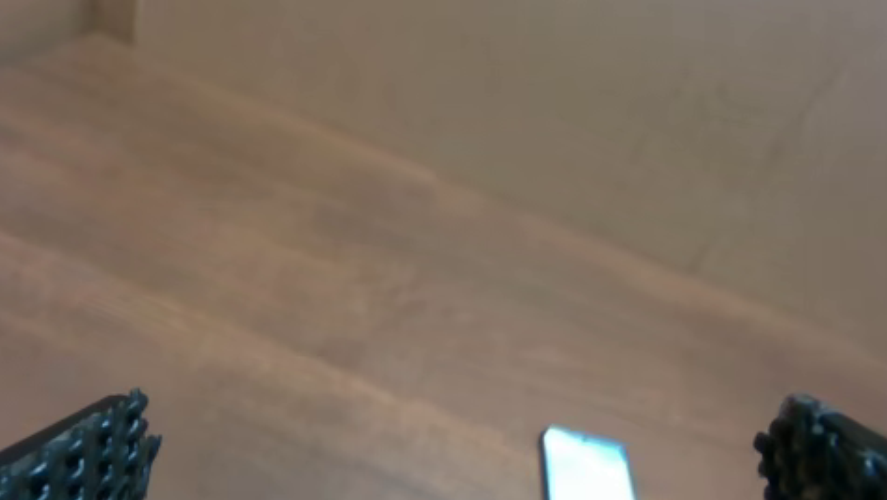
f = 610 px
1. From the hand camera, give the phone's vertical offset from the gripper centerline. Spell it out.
down by thirty-three centimetres
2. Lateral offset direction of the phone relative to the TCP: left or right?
right
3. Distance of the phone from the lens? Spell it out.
forty-nine centimetres
